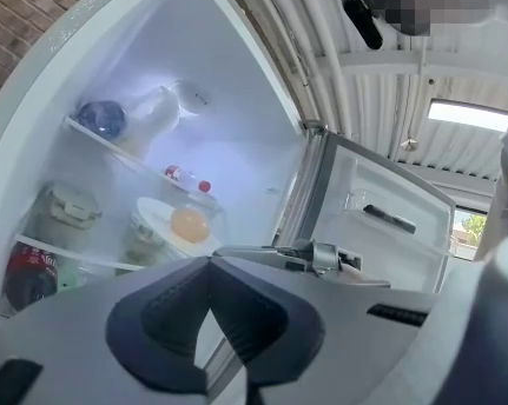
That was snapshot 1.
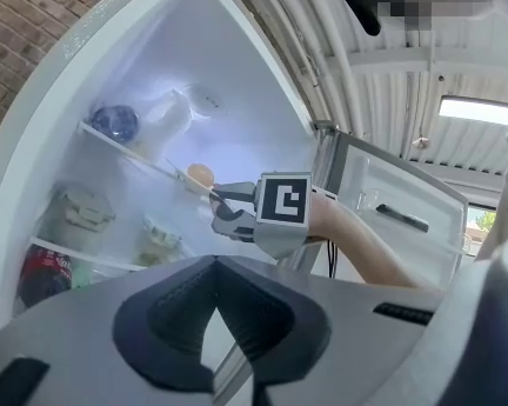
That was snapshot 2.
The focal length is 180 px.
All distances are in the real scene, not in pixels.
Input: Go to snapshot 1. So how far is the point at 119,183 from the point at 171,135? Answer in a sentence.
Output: That's roughly 10.2 inches.
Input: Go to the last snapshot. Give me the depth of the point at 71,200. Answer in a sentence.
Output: The camera is 9.9 inches from the point at 71,200.
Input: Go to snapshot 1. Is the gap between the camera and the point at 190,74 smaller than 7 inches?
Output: No
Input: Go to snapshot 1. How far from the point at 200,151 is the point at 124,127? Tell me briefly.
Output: Roughly 14.8 inches.
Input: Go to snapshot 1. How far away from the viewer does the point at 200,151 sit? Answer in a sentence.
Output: It's about 23.9 inches away.
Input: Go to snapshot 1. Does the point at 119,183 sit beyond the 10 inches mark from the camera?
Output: Yes
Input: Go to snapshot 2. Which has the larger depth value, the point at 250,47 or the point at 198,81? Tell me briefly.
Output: Probably the point at 198,81.
